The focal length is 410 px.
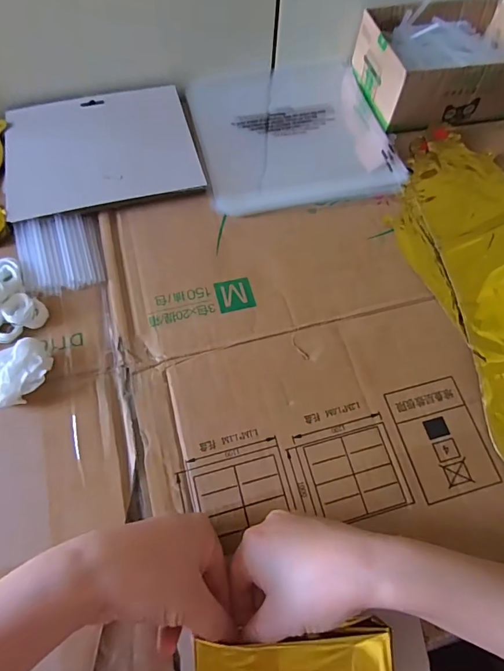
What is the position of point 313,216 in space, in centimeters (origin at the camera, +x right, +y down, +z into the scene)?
(6.4, -12.5, 42.4)

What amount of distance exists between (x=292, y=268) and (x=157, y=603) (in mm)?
288

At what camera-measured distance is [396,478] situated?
0.319 meters

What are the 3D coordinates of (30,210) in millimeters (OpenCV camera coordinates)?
(-221, -125, 405)

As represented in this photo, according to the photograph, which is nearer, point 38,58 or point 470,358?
point 470,358

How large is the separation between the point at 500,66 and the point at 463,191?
13.6cm

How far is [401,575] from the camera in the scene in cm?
21.2

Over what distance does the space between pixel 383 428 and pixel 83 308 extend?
0.927ft

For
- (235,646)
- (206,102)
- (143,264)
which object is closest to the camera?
(235,646)

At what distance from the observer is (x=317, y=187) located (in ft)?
1.471

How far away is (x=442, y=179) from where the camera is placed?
0.451 m

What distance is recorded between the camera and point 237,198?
427mm

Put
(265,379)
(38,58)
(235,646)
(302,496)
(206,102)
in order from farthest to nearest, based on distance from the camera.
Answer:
1. (38,58)
2. (206,102)
3. (265,379)
4. (302,496)
5. (235,646)

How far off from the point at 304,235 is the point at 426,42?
0.283 meters

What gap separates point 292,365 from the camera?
0.351m

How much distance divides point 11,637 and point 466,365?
35.9 cm

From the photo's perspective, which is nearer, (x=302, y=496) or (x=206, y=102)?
(x=302, y=496)

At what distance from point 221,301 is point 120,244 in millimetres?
121

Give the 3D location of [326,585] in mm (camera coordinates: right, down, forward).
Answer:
(40, 135, 219)

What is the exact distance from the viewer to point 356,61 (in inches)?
19.90

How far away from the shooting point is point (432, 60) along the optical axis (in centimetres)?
43.8

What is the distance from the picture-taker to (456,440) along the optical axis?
0.332m

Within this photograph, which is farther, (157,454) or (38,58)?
(38,58)
